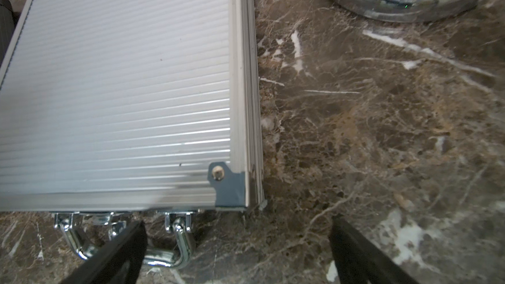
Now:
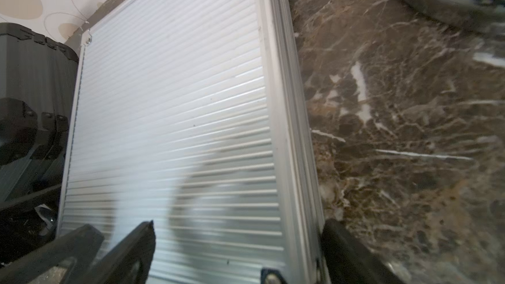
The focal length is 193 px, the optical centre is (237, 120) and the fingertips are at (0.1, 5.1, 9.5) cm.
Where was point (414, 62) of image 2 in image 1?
[331, 33]
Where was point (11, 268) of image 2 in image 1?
out of view
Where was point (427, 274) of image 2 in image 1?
[332, 170]
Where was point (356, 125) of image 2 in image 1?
[292, 74]
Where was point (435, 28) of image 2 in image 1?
[343, 13]
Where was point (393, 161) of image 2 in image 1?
[315, 97]
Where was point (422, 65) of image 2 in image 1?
[335, 35]
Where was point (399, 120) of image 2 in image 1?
[320, 70]
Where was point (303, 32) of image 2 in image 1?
[259, 7]
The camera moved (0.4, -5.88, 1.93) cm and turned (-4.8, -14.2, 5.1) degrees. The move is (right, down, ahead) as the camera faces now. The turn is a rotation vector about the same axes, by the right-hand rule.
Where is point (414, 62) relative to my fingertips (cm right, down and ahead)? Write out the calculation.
In image 1: (331, 33)
Lens distortion: small
Without the rotation = (331, 33) rotated by (4.8, 14.2, -5.1) degrees = (395, -17)
Shift in y = -17 - 62 = -79 px
Pixels from centre = -17 - 120 = -137 px
Depth = (focal length · move down - pixels from centre · move ahead) / shift = (193 · (-5.88) - (-137) · 1.93) / (-79) = (-1134.84 - (-264.41)) / (-79) = -870.43 / (-79) = 11.0 cm
Right of the camera ≈ 10.1 cm
Down from the camera ≈ -3.1 cm
Offset = (right, down, depth) - fingertips = (10.1, -3.1, 11.0) - (0.1, 5.1, 9.5) = (10.0, -8.2, 1.5) cm
Between the fingers? no
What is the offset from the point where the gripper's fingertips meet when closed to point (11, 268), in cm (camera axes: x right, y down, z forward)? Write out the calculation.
In image 1: out of view, so can't triangulate
Depth by eye ≈ 9.4 cm
Right of the camera ≈ -11.1 cm
Down from the camera ≈ 6.8 cm
Offset = (right, down, depth) - fingertips = (-11.1, 6.8, 9.4) - (0.1, 5.1, 9.5) = (-11.2, 1.7, -0.1) cm
Between the fingers? no
